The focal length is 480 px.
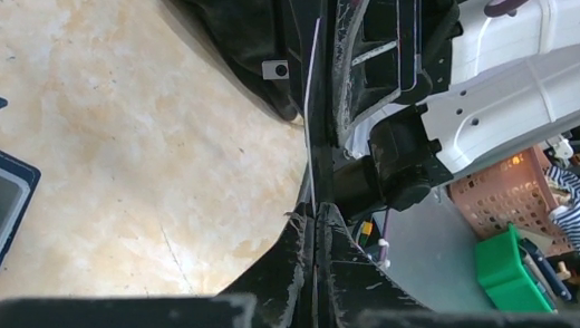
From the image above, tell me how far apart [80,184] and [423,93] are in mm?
247

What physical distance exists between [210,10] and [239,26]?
0.103 feet

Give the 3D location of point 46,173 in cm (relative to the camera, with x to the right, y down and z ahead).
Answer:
(-15.6, 0.6, 31.6)

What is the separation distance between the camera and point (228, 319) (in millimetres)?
33

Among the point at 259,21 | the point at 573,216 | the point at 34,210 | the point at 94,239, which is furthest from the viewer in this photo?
the point at 573,216

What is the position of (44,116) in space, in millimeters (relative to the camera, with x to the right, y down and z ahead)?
(-165, -32, 331)

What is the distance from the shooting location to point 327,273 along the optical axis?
90 mm

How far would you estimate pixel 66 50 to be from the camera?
369 millimetres

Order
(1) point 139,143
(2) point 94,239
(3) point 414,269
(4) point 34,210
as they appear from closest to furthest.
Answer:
(4) point 34,210
(2) point 94,239
(1) point 139,143
(3) point 414,269

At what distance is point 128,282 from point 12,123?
0.126m

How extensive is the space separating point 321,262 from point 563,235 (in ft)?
2.969

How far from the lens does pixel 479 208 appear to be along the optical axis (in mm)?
897

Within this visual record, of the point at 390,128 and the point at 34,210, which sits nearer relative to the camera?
the point at 34,210

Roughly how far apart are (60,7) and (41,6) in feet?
0.052

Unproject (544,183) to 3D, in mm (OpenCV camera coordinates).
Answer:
(445, 34, 815)

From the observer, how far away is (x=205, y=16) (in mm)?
485

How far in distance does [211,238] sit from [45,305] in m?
0.376

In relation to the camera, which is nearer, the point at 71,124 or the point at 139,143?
the point at 71,124

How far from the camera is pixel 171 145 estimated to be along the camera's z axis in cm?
41.4

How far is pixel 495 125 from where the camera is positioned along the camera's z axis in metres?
0.437

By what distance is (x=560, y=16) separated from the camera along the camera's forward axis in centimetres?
32.8

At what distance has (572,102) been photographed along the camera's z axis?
0.410 m

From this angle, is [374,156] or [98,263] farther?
[374,156]
